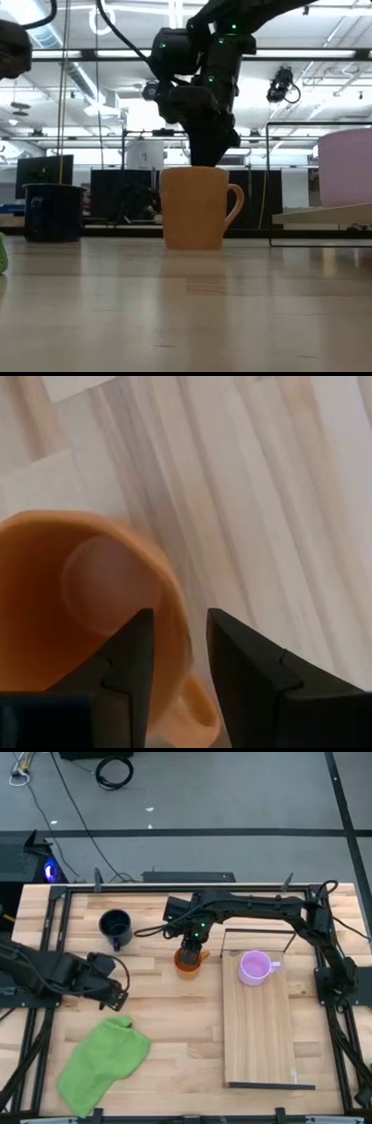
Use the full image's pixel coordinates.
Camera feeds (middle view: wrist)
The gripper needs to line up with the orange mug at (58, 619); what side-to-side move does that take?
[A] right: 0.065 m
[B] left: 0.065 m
B
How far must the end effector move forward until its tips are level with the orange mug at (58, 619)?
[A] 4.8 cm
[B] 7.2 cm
B
